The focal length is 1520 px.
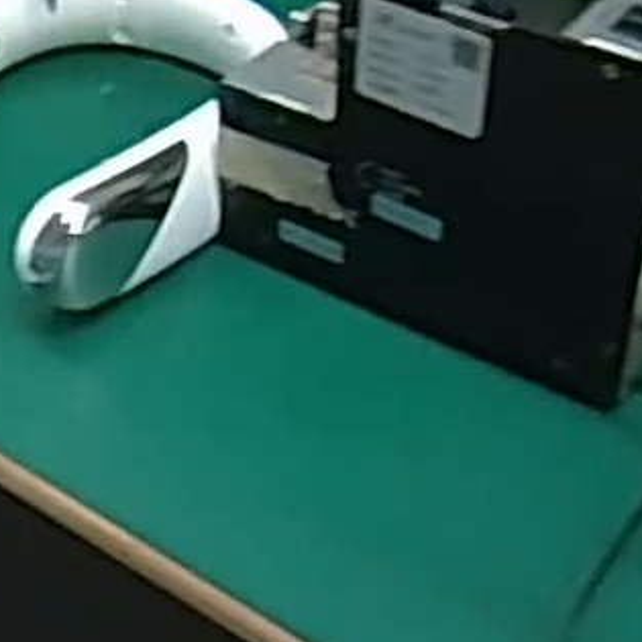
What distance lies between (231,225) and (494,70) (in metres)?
0.162

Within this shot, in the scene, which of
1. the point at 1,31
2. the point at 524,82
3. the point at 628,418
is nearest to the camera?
the point at 524,82

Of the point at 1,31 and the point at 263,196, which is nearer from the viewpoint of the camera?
the point at 263,196

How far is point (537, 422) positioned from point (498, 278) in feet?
0.242

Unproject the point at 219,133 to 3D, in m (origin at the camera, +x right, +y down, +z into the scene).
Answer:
(-0.041, -0.076, 0.615)

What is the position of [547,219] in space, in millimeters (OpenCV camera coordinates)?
(79, -36, 541)

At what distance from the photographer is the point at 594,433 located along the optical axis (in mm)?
585

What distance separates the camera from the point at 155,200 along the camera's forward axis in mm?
617

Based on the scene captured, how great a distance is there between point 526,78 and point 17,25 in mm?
307

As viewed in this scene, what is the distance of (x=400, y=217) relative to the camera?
22.57 inches

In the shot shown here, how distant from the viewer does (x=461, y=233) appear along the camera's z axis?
56.5 cm

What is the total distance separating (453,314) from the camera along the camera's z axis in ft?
1.941

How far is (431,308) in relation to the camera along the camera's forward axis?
1.960ft

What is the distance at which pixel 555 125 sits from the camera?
518mm

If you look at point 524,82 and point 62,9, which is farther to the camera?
point 62,9

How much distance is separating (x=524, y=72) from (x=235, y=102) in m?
0.131

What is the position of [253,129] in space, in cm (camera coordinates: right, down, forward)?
(-2.7, -7.5, 59.7)

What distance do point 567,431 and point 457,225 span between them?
95 mm

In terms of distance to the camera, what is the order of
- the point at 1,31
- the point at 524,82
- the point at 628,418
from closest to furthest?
the point at 524,82 → the point at 628,418 → the point at 1,31

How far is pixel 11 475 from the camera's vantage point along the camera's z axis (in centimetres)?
55.0

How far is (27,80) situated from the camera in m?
0.734

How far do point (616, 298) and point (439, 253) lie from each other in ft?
0.234

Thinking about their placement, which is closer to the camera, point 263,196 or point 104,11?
point 263,196
